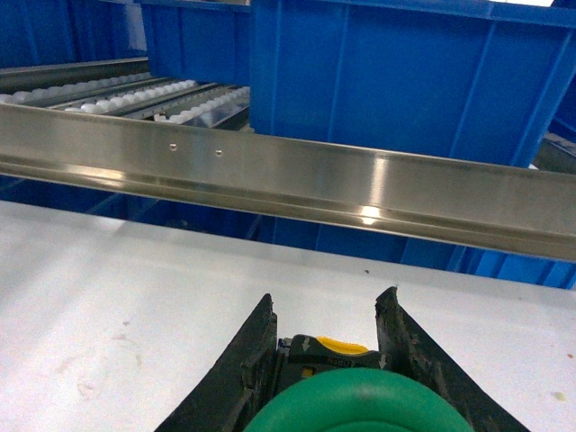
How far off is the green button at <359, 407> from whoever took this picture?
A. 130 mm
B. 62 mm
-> B. 62 mm
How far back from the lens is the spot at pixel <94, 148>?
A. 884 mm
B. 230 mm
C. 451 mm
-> C. 451 mm
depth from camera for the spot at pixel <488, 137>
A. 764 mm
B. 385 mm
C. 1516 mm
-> B. 385 mm
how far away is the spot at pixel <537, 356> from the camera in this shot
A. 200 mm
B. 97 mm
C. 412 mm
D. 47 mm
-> C. 412 mm
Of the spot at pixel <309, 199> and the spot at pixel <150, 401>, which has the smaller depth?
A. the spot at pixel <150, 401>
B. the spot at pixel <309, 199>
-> A. the spot at pixel <150, 401>
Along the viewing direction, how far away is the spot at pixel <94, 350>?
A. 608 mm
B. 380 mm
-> B. 380 mm
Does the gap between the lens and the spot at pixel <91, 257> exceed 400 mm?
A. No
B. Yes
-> B. Yes
